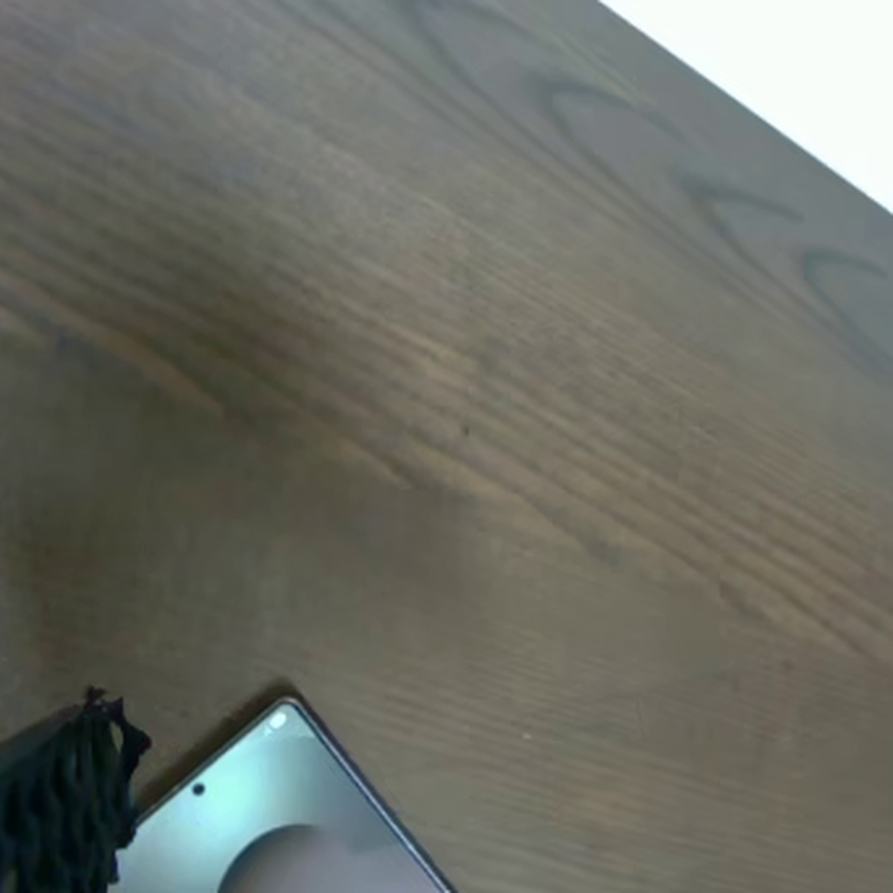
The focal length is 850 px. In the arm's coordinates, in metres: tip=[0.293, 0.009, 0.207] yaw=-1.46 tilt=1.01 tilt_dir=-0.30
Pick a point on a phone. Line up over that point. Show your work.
Phone: at (271, 849)
Going straight down, the gripper lands at: (169, 811)
Offset right in the picture: about 0.033 m
Offset up in the picture: about -0.010 m
Picture right, in the arm's axes = (cos(yaw), sin(yaw)) = (cos(-1.46), sin(-1.46)) = (0.111, -0.994)
Picture up, in the arm's axes = (-sin(yaw), cos(yaw)) = (0.994, 0.111)
Move = offset right * picture right + offset up * picture up = 0.033 * (0.111, -0.994) + (-0.010) * (0.994, 0.111) = (-0.006, -0.034) m
Target = tip + move = (0.293, 0.009) + (-0.006, -0.034) = (0.287, -0.025) m
Length of the move = sqrt((-0.006)^2 + (-0.034)^2) = 0.035 m
Lined up already (within 0.02 m)? 0.035 >= 0.02, so no
